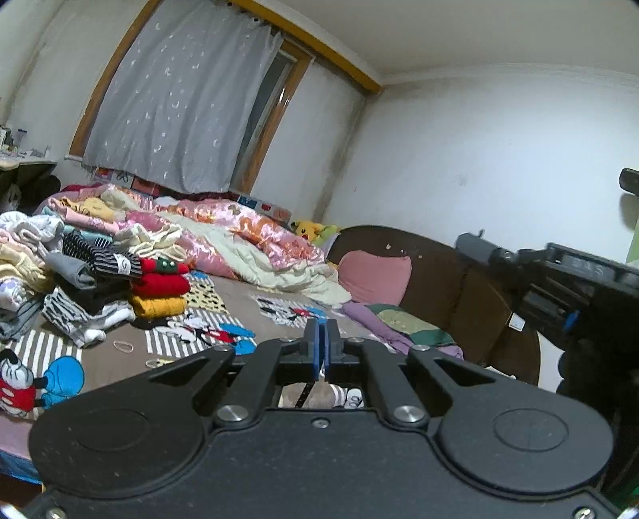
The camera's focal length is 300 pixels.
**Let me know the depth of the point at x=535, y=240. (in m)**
1.30

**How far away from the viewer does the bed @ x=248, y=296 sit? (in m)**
1.25

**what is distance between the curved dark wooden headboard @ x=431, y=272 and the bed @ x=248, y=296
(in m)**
1.05

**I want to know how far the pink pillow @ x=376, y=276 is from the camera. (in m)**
1.85

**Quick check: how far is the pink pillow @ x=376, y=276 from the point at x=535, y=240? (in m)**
1.00

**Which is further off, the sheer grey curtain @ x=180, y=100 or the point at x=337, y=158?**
point at x=337, y=158

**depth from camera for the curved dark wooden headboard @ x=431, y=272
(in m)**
1.67

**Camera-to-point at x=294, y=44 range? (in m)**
2.12

